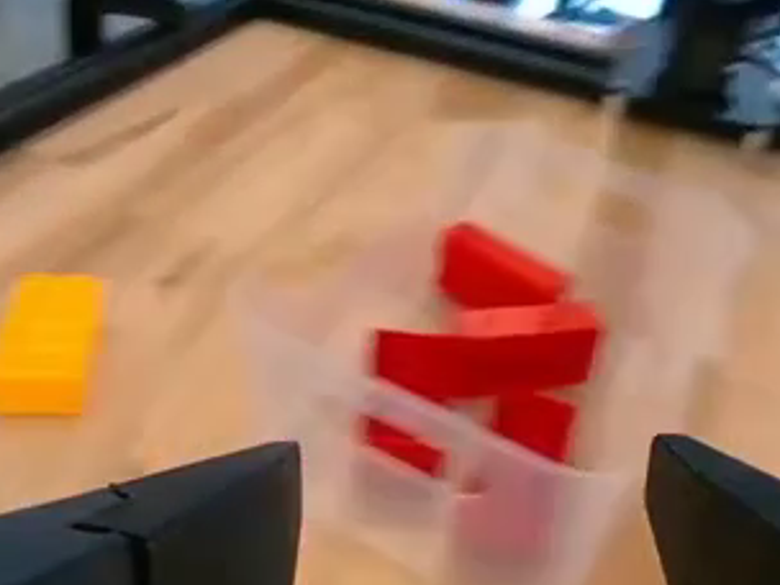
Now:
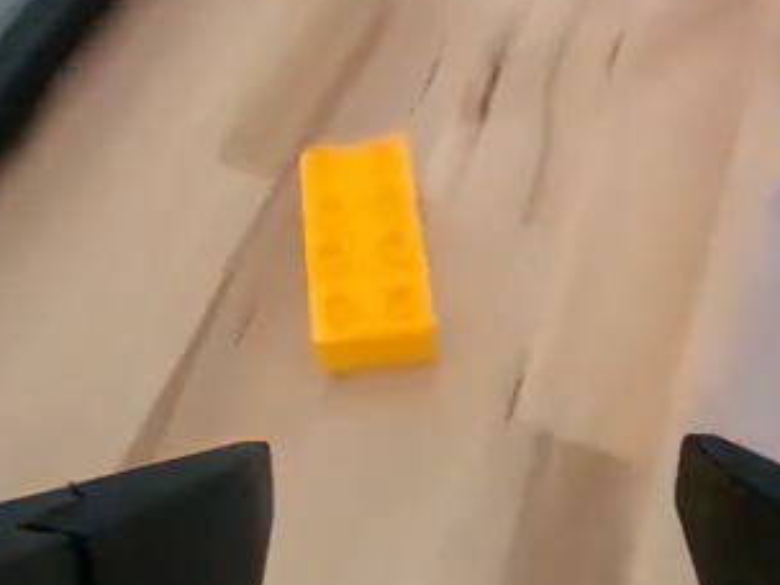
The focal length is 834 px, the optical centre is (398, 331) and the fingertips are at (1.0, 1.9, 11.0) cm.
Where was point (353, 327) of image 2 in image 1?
[14, 372]
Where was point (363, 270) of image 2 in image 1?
[36, 341]
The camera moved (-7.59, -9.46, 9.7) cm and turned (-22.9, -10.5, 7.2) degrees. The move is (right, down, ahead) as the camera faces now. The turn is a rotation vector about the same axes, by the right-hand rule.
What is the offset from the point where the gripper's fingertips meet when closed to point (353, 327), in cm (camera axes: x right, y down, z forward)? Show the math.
Same point in image 1: (14, 372)
Lens distortion: small
With the camera's turn undone = (14, 372) rotated by (22.9, 10.5, -7.2) degrees = (161, 74)
Shift in y = 74 − 327 = -253 px
Pixels from centre = 74 − 331 = -257 px
Depth = (focal length × move down − pixels from centre × move ahead) / shift = (834 × (-9.46) − (-257) × 9.7) / (-253) = (-7889.64 − (-2492.9)) / (-253) = -5396.74 / (-253) = 21.3 cm
Right of the camera = (x − centre x) × depth / focal length = (353 − 398) × 21.3 / 834 = -1.1 cm
Down from the camera = (y − centre y) × depth / focal length = (327 − 331) × 21.3 / 834 = -0.1 cm
Offset = (right, down, depth) − fingertips = (-1.1, -0.1, 21.3) − (1.0, 1.9, 11.0) = (-2.1, -2.0, 10.3) cm
Would closing now pinch that exact spot? no
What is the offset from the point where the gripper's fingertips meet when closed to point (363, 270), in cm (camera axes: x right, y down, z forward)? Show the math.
Same point in image 1: (36, 341)
Lens distortion: small
With the camera's turn undone = (36, 341) rotated by (22.9, 10.5, -7.2) degrees = (173, 39)
Shift in y = 39 − 270 = -231 px
Pixels from centre = 39 − 331 = -292 px
Depth = (focal length × move down − pixels from centre × move ahead) / shift = (834 × (-9.46) − (-292) × 9.7) / (-231) = (-7889.64 − (-2832.4)) / (-231) = -5057.24 / (-231) = 21.9 cm
Right of the camera = (x − centre x) × depth / focal length = (363 − 398) × 21.9 / 834 = -0.9 cm
Down from the camera = (y − centre y) × depth / focal length = (270 − 331) × 21.9 / 834 = -1.6 cm
Offset = (right, down, depth) − fingertips = (-0.9, -1.6, 21.9) − (1.0, 1.9, 11.0) = (-1.9, -3.5, 10.9) cm
Would closing now pinch that exact spot? no
